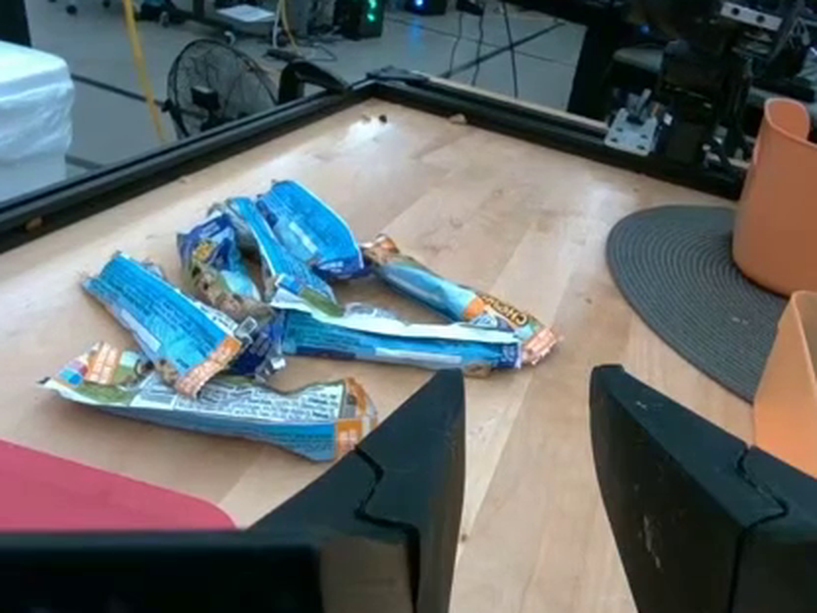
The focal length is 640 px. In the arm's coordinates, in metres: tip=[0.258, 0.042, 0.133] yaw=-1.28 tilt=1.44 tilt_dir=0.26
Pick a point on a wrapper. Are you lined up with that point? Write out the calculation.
Wrapper: pixel (466, 305)
Going straight down, the gripper lands: below the picture
Gap right in the picture ≈ 0.013 m
Gap up in the picture ≈ 0.223 m
Picture right, in the arm's axes = (cos(yaw), sin(yaw)) = (cos(-1.28), sin(-1.28)) = (0.287, -0.958)
Picture up, in the arm's axes = (-sin(yaw), cos(yaw)) = (0.958, 0.287)
Move = gap right × picture right + gap up × picture up = 0.013 × (0.287, -0.958) + 0.223 × (0.958, 0.287) = (0.217, 0.052) m
Goal = tip + move = (0.258, 0.042) + (0.217, 0.052) = (0.475, 0.094) m
Distance to move = √(0.217² + 0.052²) = 0.223 m
Lined up (within 0.02 m)? 0.223 ≥ 0.02, so no
